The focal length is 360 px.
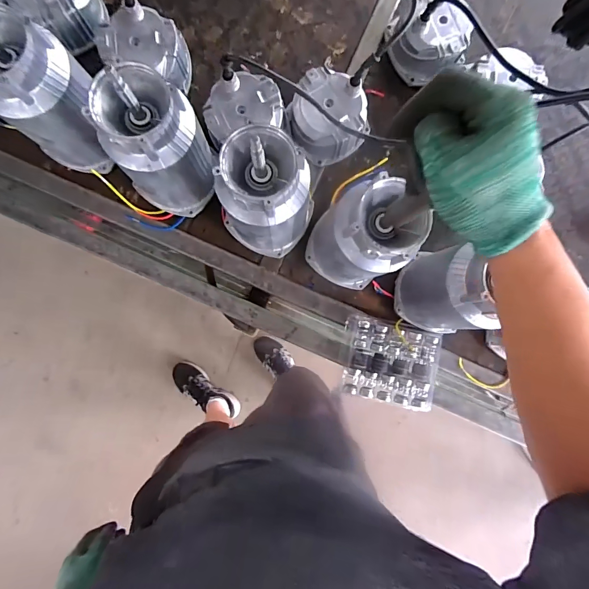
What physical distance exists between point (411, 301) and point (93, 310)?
4.477 ft

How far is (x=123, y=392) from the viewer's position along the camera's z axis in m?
1.459

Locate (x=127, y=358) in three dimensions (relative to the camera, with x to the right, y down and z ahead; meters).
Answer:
(-0.680, 0.260, 1.458)

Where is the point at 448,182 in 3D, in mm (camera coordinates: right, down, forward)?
(103, -75, 239)

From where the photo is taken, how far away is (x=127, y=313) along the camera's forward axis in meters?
1.453

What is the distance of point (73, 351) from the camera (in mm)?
1509

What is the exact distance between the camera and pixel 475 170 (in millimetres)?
233

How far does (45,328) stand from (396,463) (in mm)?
1516

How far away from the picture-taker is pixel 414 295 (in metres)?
0.598

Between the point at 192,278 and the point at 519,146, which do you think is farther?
the point at 192,278

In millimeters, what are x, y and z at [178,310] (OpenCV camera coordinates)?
(-454, 62, 1396)

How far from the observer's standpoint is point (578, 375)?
0.262m

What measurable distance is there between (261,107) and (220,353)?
40.21 inches

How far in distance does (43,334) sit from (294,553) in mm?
1690

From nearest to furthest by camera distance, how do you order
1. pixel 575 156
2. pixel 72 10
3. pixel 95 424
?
pixel 72 10, pixel 575 156, pixel 95 424

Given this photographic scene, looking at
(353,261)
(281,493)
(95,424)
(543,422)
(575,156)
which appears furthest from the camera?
(95,424)

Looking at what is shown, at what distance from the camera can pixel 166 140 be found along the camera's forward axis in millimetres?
422

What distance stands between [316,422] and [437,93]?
1.490 ft

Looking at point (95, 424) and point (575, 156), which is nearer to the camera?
point (575, 156)

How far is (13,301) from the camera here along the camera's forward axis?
1.455 meters

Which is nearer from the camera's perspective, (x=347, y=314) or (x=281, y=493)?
(x=281, y=493)

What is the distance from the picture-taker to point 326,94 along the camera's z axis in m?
0.559

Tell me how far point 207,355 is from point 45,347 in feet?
2.438
